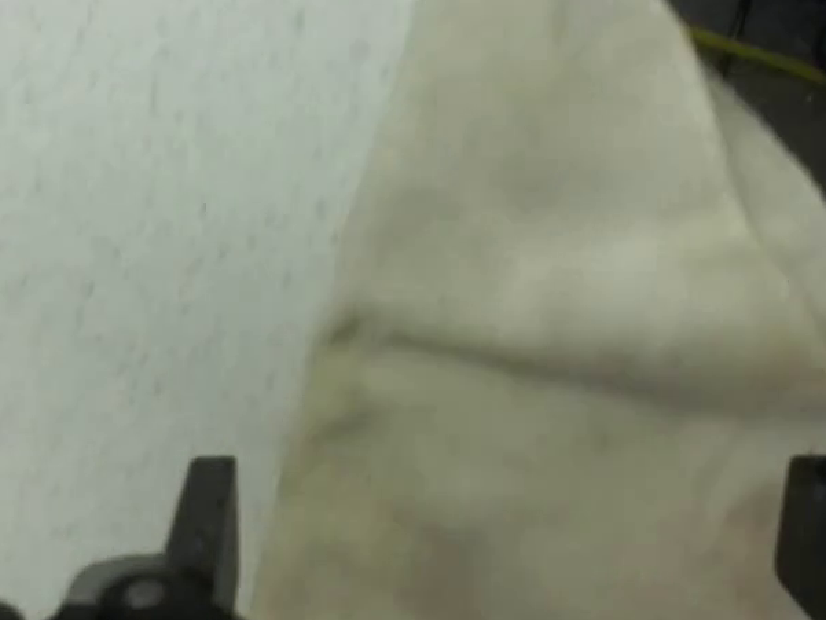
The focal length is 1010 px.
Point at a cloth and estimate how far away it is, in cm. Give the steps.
Pixel: (601, 341)
Edge pixels: (271, 527), (803, 172)
Span in the image = √((803 − 271)² + (527 − 172)²) = 640 px
Actual span ≈ 17.7 cm
Distance = focal length × actual span ÷ span in the image = 1010 × 17.7 ÷ 640 = 27.9 cm
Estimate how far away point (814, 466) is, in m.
0.149
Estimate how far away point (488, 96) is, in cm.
27.1
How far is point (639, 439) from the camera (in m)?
0.286
